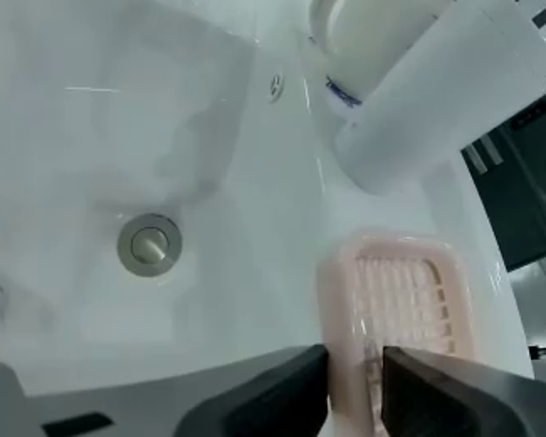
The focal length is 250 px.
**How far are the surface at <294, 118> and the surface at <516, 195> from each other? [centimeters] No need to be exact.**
49 centimeters

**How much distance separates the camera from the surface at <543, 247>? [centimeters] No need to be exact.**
32 centimeters

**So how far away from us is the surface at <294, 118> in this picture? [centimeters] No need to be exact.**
17 centimeters

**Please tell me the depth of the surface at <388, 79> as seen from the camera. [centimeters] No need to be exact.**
11 centimeters

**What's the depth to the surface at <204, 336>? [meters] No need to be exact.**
0.22 meters

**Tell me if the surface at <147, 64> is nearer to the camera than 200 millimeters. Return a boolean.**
false

